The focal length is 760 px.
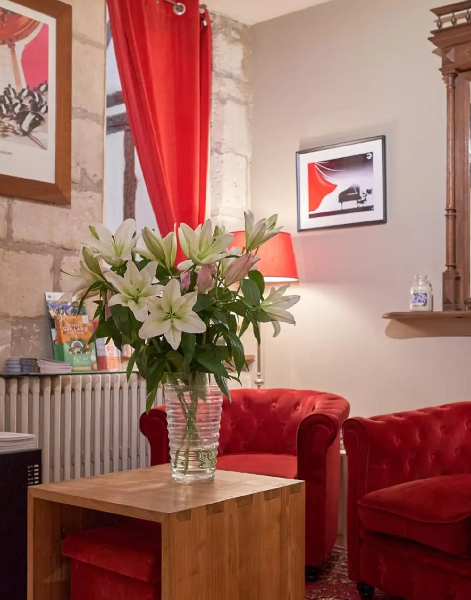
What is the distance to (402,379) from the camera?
427 cm

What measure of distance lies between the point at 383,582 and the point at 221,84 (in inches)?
130

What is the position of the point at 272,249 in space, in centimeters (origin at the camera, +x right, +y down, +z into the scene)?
(22, -30, 454)

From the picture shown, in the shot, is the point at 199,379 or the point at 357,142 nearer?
the point at 199,379

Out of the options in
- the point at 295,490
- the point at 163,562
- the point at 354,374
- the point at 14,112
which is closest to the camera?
the point at 163,562

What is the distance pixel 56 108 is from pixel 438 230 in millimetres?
2118

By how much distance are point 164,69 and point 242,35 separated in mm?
774

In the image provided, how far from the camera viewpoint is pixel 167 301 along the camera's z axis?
2.16 meters

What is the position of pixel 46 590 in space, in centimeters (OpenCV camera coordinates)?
(-63, 96, 248)

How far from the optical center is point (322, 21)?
15.8ft

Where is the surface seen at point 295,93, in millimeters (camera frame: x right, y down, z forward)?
(383, -1315, 4933)

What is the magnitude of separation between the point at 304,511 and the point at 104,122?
2.64 meters

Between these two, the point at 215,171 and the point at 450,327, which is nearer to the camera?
the point at 450,327

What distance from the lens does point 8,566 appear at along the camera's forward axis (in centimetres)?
300

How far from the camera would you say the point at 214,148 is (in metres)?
5.00

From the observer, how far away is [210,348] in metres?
2.34

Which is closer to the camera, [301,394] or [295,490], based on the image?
[295,490]

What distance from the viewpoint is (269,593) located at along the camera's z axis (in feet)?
7.81

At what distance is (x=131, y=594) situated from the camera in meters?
2.25

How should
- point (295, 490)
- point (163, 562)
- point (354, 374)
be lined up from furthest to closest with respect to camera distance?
point (354, 374), point (295, 490), point (163, 562)

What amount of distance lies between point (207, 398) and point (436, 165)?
95.1 inches

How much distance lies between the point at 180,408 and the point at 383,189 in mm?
2473

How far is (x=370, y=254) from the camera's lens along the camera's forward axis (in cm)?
447
